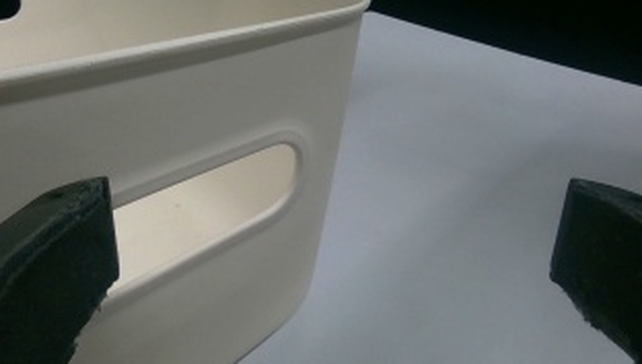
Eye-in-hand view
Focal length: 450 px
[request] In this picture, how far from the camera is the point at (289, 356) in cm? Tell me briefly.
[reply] I'd estimate 20.3 centimeters.
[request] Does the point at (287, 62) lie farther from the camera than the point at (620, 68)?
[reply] no
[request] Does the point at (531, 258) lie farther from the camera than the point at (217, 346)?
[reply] yes
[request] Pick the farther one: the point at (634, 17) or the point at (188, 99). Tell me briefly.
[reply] That would be the point at (634, 17).
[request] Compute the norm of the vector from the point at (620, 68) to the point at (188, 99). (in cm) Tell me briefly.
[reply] Close to 66.2 centimeters.
